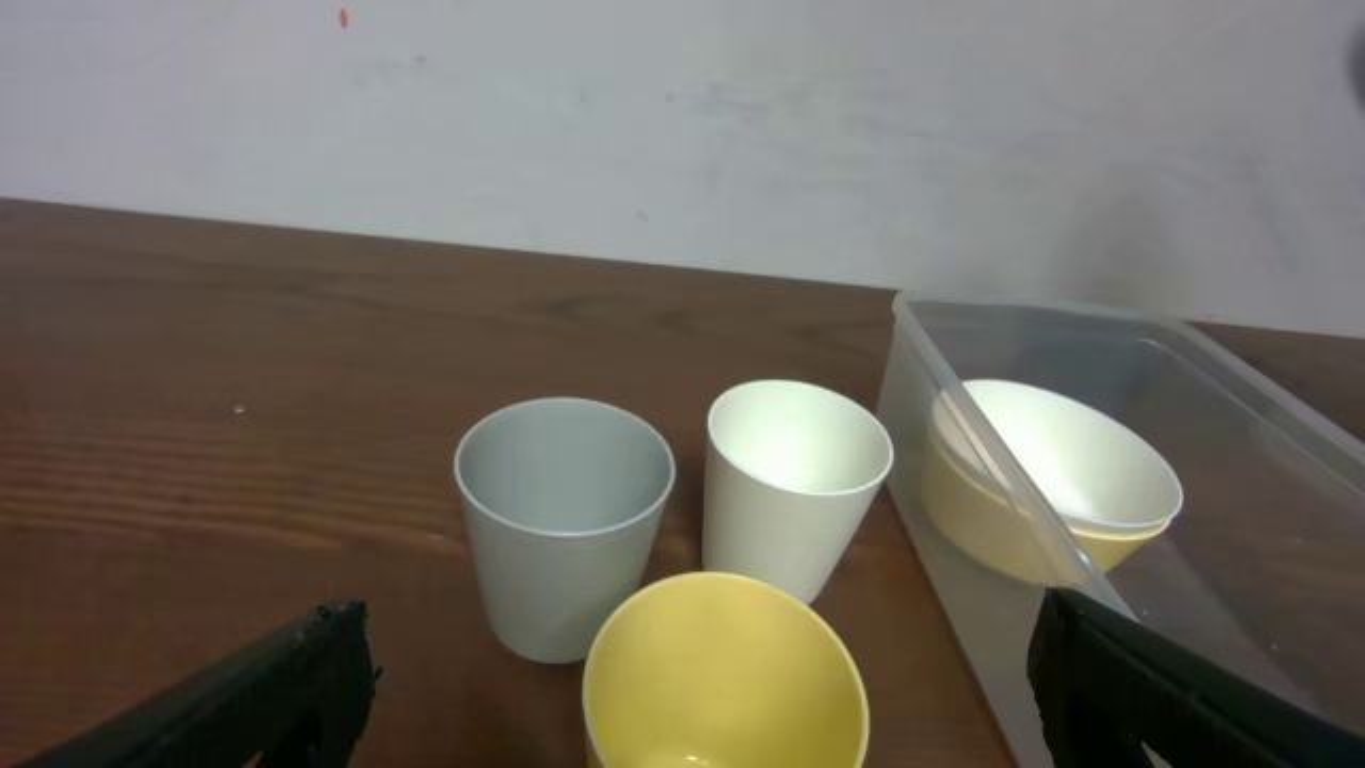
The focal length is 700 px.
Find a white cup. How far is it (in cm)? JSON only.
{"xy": [798, 451], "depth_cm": 32.2}
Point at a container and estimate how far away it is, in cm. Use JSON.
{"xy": [1244, 583], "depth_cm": 34.4}
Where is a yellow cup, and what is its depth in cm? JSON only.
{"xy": [721, 683], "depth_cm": 22.6}
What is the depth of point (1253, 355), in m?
0.61
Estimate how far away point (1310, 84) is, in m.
0.54
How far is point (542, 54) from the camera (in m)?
0.51
